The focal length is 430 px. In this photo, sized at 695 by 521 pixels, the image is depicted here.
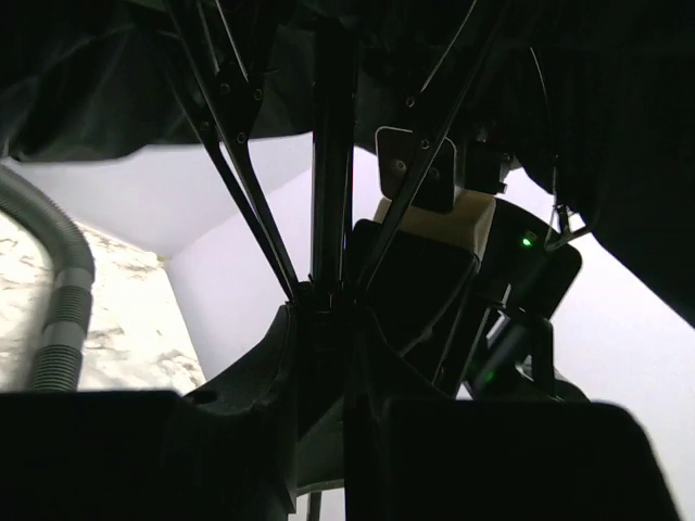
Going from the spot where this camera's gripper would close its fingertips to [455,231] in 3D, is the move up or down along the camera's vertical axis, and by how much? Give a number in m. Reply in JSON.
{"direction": "up", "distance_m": 0.034}

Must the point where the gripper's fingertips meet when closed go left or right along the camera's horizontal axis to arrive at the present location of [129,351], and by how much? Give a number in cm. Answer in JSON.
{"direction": "left", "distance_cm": 32.0}

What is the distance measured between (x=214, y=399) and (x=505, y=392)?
0.218 metres

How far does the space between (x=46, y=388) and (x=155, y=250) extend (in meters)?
0.473

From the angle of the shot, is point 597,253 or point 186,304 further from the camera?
point 186,304

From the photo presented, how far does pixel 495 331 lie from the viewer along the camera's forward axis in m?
0.273

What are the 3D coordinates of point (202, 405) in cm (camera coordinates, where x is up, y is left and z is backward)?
(-2.2, 2.4, -6.8)

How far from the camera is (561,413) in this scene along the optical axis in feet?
0.105

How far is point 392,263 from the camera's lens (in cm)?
18.0

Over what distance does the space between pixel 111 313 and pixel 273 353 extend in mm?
637

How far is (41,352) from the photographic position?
0.452 metres

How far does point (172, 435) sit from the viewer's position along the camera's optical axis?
3.7 cm

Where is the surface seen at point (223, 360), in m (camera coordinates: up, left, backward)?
(-0.183, 0.244, -0.814)

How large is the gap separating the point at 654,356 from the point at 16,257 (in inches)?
35.13

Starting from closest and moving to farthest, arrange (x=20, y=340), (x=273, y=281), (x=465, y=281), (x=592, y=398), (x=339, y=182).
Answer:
(x=339, y=182)
(x=465, y=281)
(x=20, y=340)
(x=592, y=398)
(x=273, y=281)

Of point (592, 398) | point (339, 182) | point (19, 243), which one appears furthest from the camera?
point (592, 398)

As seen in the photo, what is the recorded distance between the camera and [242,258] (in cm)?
85.5

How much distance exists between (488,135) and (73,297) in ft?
1.730

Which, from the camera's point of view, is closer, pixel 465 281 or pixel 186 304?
pixel 465 281

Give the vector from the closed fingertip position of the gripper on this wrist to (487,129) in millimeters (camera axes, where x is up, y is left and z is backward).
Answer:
(82, -70, -49)

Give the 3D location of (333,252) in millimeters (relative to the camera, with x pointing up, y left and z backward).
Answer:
(4, 5, -129)

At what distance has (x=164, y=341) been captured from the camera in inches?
28.34

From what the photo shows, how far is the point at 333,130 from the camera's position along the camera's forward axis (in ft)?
0.385

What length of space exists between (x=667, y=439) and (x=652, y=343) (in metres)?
0.135

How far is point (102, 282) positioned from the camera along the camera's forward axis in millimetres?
656

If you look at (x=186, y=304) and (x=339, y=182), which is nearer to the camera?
(x=339, y=182)

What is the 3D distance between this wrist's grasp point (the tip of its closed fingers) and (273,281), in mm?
694
